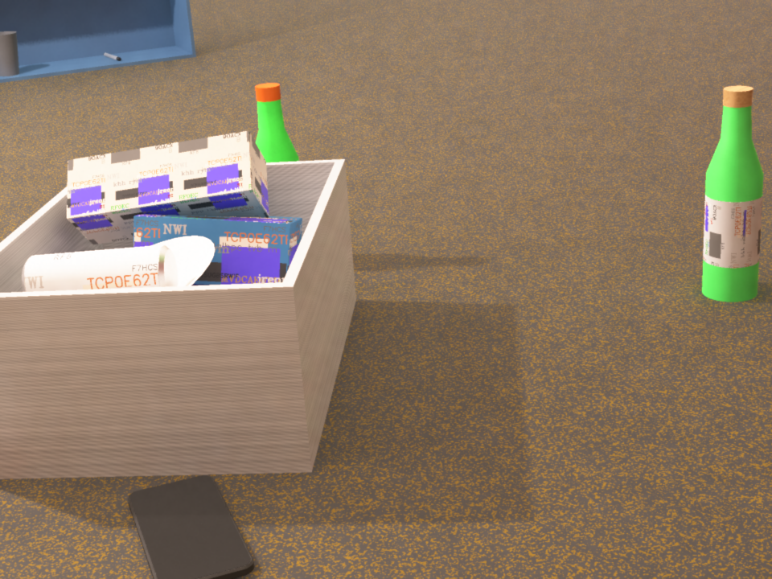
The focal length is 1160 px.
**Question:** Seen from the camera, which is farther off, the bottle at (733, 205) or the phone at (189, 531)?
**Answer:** bottle

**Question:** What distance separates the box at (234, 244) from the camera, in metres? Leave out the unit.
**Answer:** 1.18

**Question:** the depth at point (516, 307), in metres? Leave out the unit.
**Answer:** 1.31

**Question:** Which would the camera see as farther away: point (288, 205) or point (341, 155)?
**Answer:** point (341, 155)

